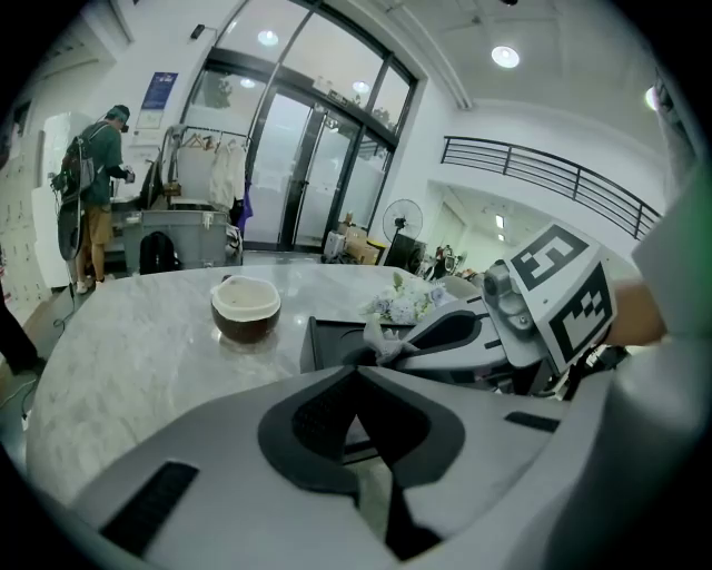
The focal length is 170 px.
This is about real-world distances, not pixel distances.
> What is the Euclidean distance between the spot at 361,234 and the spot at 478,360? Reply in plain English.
The spot at 361,234 and the spot at 478,360 are 3.05 meters apart.
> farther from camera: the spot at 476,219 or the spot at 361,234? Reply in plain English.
For the spot at 476,219 versus the spot at 361,234, the deeper object is the spot at 476,219.
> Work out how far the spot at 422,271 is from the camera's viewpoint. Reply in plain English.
The camera sees the spot at 422,271 at a depth of 3.64 meters.
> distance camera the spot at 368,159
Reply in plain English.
The camera is separated from the spot at 368,159 by 2.74 meters.
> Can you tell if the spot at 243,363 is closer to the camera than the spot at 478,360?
No.
